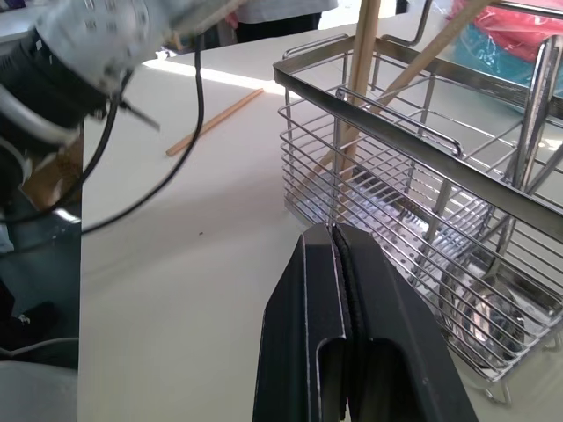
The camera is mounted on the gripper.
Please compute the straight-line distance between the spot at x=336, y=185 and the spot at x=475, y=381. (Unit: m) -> 0.153
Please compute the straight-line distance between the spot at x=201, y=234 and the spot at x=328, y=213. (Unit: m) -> 0.118
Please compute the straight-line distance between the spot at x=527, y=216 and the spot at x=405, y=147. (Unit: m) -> 0.059
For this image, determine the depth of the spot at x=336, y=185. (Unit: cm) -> 25.6
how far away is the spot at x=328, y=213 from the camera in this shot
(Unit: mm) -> 302
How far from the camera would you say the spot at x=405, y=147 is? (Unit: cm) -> 16.9
